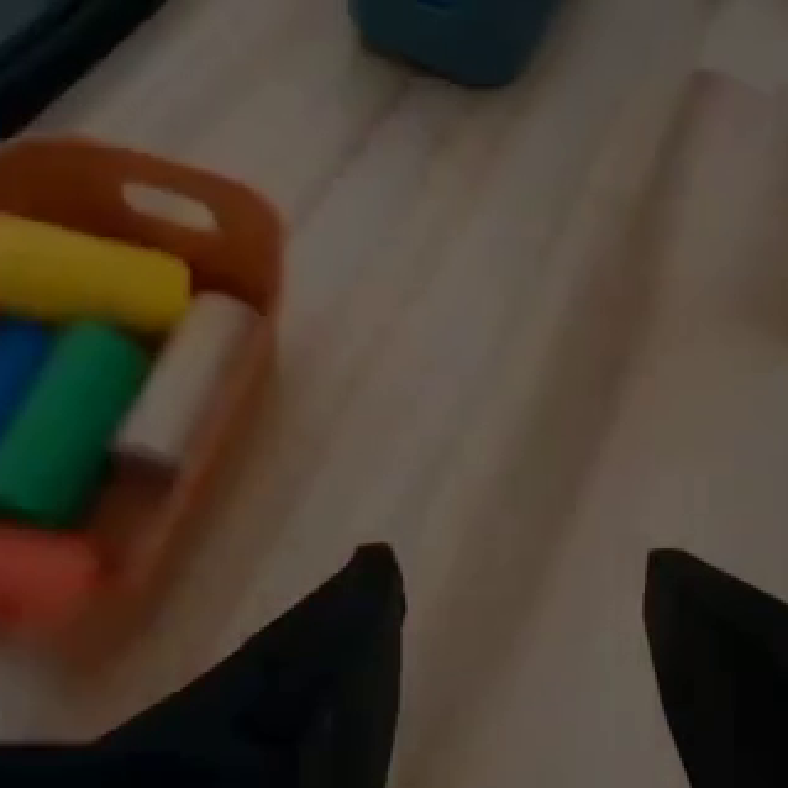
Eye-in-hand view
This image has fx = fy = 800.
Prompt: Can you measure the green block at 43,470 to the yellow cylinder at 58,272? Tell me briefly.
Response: distance from the green block at 43,470 to the yellow cylinder at 58,272 is roughly 0.062 m

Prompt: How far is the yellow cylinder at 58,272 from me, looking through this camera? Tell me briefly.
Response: The z-distance from the camera to the yellow cylinder at 58,272 is 0.240 m.

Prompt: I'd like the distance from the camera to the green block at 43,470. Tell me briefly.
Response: Relative to the camera, the green block at 43,470 sits at a depth of 0.222 m.

